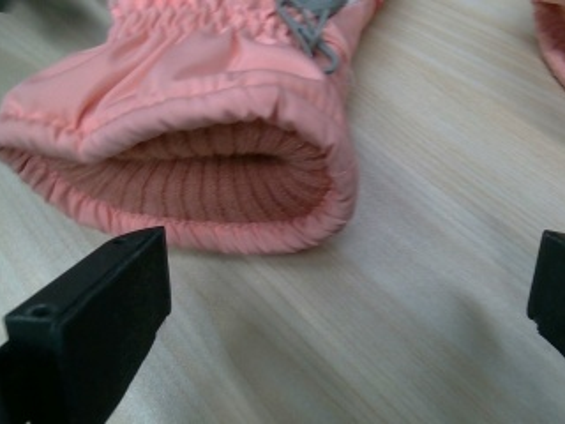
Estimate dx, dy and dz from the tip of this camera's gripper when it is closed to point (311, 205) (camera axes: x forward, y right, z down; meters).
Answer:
(-0.004, -0.009, -0.008)

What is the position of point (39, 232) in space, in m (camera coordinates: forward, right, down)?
(0.137, -0.083, 0.007)

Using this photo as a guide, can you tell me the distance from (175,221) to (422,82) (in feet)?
0.345

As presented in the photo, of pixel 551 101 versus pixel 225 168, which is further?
pixel 551 101

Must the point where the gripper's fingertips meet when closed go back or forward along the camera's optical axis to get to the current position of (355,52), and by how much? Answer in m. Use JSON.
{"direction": "forward", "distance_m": 0.044}

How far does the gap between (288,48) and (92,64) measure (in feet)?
0.154

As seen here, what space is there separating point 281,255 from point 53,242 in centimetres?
7.7

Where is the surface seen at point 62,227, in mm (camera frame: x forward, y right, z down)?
(136, -75, 5)

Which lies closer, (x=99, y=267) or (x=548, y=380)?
(x=99, y=267)

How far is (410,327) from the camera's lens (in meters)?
0.109

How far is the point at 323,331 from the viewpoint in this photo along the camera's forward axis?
0.366 feet

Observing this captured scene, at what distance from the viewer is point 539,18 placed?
140 mm

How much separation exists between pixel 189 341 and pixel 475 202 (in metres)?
0.100

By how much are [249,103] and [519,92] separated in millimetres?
117

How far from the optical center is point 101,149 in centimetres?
8.4

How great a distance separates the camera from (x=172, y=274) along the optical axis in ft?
0.408

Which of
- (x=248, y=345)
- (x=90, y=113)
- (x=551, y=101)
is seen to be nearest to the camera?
(x=90, y=113)

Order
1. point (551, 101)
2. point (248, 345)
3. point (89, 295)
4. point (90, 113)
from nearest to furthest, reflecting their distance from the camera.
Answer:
point (89, 295)
point (90, 113)
point (248, 345)
point (551, 101)

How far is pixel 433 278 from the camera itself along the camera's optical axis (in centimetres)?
11.4

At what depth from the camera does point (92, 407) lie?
64 millimetres

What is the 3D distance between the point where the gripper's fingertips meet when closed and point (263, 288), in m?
0.029

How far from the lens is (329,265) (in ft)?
0.392

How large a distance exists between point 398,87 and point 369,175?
0.135ft

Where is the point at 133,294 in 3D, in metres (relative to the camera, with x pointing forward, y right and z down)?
(0.074, -0.028, 0.015)

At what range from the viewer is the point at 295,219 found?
11.2cm

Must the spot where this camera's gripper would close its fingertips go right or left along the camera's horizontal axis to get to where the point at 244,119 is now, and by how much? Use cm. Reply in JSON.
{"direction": "left", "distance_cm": 2.5}

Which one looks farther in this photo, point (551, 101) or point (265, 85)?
point (551, 101)
